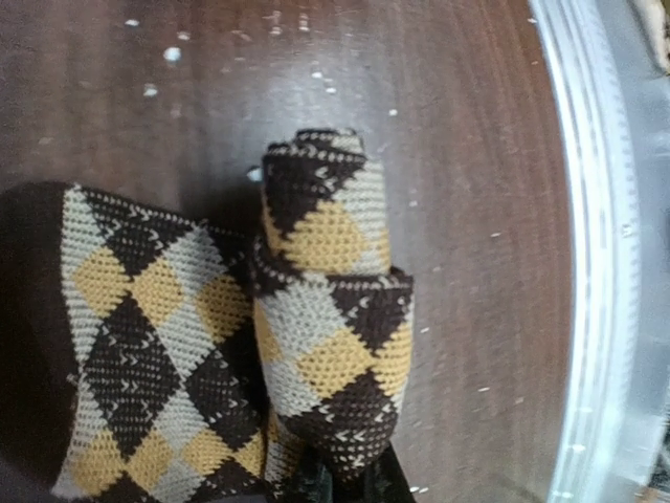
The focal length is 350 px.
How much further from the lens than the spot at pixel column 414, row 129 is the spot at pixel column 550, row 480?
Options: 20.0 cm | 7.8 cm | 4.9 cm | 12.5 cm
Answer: 7.8 cm
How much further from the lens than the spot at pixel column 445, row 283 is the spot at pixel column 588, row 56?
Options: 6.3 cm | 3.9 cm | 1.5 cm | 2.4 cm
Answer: 6.3 cm
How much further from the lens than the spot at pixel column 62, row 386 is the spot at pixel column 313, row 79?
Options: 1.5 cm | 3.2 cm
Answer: 3.2 cm
